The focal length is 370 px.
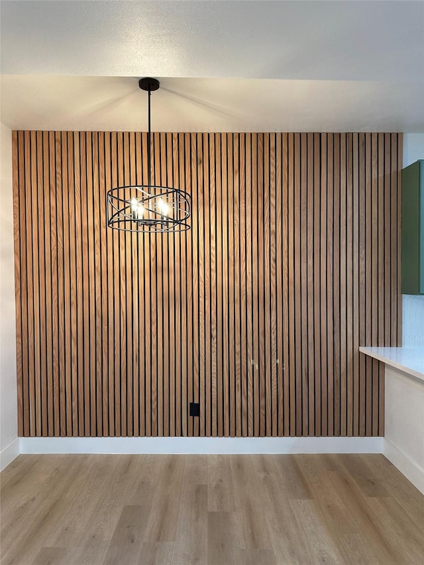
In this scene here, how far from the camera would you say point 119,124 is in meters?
3.24

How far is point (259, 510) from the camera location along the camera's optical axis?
256 centimetres

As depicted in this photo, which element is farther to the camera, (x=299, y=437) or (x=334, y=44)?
(x=299, y=437)

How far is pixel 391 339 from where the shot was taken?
3.47 m

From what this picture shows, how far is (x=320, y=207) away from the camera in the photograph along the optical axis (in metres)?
3.47

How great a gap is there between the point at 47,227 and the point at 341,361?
2.98m

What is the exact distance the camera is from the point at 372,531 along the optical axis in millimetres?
2355

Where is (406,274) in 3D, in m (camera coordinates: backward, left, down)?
(-3.36, -1.75, -0.07)

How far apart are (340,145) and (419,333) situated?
74.5 inches

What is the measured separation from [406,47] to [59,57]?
1.91 metres

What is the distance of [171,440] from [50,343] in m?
1.43

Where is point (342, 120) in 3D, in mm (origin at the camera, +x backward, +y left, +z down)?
(-3141, -1092, -1362)

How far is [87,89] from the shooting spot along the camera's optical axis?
262 cm

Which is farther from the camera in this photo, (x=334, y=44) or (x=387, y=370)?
(x=387, y=370)

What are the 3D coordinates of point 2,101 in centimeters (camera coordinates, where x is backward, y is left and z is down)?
(-281, 157, -136)

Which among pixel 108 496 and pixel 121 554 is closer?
pixel 121 554

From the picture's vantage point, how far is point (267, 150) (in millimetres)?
3449

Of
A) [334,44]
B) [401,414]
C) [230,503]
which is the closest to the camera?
[334,44]

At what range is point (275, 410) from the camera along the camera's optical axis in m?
3.45

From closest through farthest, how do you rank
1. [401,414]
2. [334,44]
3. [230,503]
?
1. [334,44]
2. [230,503]
3. [401,414]

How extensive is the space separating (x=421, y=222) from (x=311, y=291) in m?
1.06

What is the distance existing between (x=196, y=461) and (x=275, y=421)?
0.80 meters

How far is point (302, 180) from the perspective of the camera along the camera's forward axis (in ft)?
11.4
